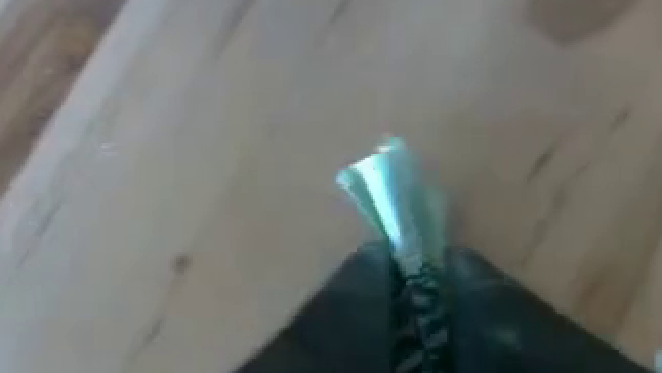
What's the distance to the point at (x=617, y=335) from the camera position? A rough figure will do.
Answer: 0.09 meters
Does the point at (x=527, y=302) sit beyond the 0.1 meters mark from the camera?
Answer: no
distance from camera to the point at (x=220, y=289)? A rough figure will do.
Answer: 0.09 meters
